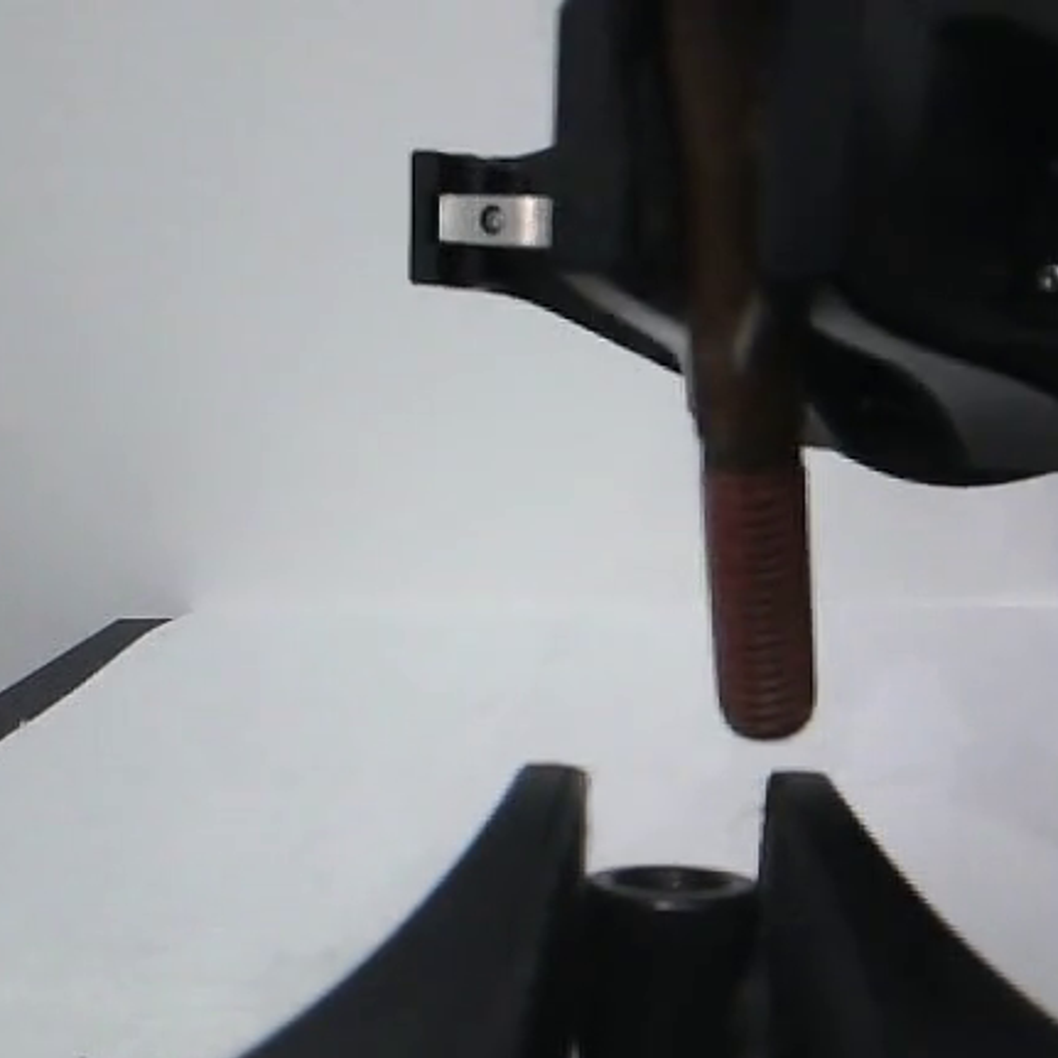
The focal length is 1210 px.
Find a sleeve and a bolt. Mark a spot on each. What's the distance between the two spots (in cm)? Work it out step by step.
Sleeve: at (666, 946), depth ~ 10.5 cm
Bolt: at (757, 590), depth ~ 10.5 cm
Gap across the image ~ 3.2 cm
Depth gap = 10.5 - 10.5 = 0.0 cm
Straight-line distance = sqrt(gap across the image**2 + depth gap**2) = sqrt(3.2**2 + 0.0**2) = 3.2 cm
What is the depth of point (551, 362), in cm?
72.4
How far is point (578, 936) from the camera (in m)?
0.109
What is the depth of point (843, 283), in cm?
9.8
